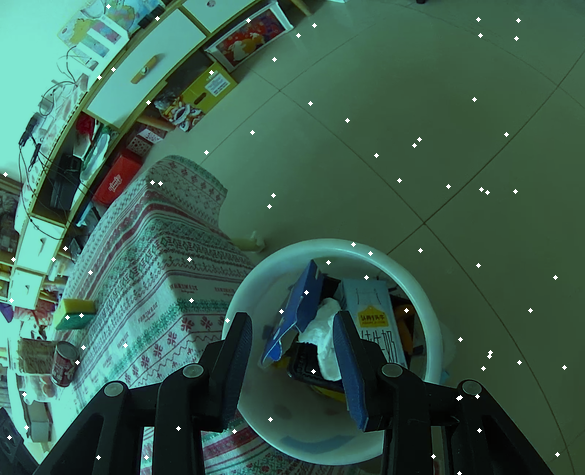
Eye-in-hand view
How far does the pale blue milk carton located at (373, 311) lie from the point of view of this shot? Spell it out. twenty-three centimetres
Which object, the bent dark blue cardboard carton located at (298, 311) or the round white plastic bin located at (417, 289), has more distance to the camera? the bent dark blue cardboard carton
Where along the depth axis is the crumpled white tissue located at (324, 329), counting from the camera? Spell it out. twenty centimetres
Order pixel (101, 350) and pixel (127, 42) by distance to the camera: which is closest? pixel (101, 350)
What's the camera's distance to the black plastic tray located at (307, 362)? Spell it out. twenty-three centimetres
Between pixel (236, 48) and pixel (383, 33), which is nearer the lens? pixel (383, 33)
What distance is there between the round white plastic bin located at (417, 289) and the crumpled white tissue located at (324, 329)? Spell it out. eight centimetres
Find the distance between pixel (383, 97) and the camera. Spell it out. fifty-nine centimetres
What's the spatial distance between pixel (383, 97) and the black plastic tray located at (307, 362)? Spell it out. sixty-four centimetres
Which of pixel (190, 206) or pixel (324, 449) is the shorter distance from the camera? pixel (324, 449)
